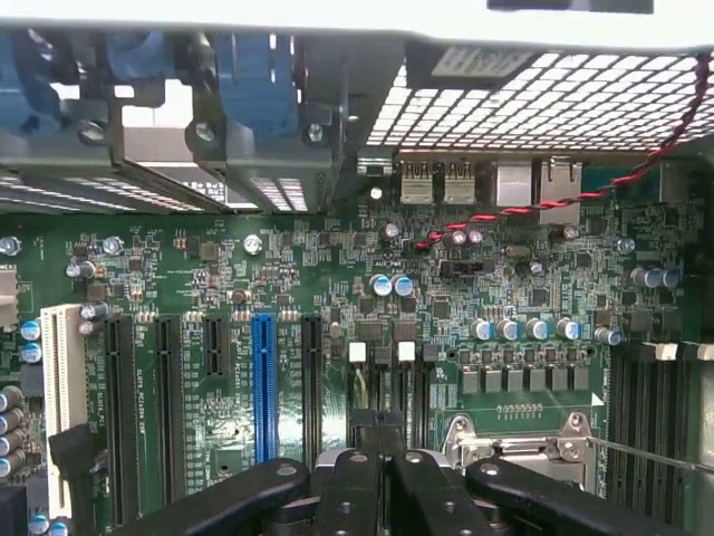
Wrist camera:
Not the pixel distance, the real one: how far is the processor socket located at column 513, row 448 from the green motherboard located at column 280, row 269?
134 millimetres
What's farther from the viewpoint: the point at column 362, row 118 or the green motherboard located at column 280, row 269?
the green motherboard located at column 280, row 269
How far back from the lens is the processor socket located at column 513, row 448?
200 millimetres
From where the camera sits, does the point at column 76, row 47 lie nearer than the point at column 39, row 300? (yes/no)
yes
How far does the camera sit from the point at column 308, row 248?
192 millimetres
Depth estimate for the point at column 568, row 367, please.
201 millimetres
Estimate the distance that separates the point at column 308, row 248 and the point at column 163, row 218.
63 millimetres
